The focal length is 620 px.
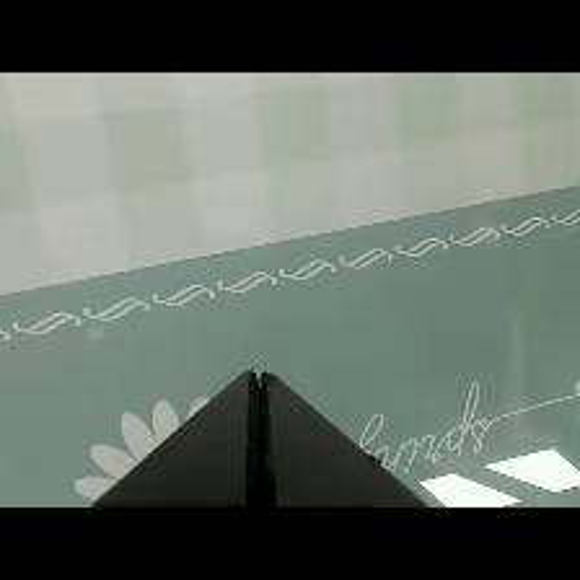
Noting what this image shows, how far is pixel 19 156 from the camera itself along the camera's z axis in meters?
0.30

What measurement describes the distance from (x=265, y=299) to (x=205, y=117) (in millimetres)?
100

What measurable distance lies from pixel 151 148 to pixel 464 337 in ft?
0.69

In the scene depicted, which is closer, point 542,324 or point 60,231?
point 60,231

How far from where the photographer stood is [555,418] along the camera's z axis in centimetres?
39.7

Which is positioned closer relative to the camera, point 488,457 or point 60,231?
point 60,231

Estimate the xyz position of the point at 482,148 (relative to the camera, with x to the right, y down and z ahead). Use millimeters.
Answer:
(124, -88, 362)

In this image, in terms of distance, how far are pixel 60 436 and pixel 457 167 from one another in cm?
26.4

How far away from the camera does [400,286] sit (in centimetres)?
35.9

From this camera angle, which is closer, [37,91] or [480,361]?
[37,91]

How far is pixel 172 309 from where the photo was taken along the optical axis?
12.87 inches

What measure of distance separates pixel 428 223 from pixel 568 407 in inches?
6.14

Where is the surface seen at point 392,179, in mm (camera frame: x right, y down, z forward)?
(69, -68, 350)

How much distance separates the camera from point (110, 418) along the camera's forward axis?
0.33 meters

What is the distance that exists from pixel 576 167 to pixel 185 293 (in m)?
0.25

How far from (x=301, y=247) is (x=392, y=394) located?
4.07 inches

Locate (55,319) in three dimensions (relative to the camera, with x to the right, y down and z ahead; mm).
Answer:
(-108, 10, 313)

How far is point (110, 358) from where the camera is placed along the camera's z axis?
32.2cm

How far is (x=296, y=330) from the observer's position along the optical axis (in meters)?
0.35

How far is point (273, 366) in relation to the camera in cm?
34.5

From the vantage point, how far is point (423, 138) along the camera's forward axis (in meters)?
0.35
